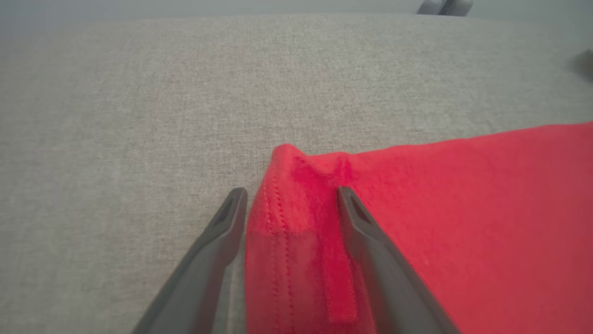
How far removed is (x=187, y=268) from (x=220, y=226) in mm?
19

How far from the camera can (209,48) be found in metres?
0.14

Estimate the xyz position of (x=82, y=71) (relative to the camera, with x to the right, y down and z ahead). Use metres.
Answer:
(-0.129, -0.064, 0.129)

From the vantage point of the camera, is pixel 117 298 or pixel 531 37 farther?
pixel 531 37

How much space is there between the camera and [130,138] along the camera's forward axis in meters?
0.11

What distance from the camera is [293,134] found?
0.393 feet

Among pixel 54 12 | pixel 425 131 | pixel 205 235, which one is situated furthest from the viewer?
pixel 54 12

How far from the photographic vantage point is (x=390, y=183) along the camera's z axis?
108 mm

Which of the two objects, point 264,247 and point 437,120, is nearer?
point 264,247

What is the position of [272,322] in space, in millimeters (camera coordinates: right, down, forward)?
(-9, 53, 81)

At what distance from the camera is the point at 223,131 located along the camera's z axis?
117 millimetres

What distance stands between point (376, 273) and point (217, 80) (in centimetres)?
12.9

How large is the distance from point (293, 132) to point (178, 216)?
68mm

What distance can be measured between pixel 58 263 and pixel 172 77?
0.347 ft

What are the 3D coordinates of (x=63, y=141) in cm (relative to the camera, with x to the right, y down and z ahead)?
(-11.8, -1.8, 10.8)

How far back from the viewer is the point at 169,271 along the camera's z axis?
0.09 metres

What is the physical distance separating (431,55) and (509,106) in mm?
62

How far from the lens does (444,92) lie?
14.2 centimetres

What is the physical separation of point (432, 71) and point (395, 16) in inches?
2.86

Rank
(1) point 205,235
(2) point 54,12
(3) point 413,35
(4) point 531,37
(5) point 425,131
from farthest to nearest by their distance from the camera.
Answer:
(2) point 54,12 → (4) point 531,37 → (3) point 413,35 → (5) point 425,131 → (1) point 205,235

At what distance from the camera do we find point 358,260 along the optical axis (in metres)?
0.08

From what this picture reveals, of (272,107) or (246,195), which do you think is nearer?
(246,195)

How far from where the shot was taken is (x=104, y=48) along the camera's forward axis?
13.8 centimetres
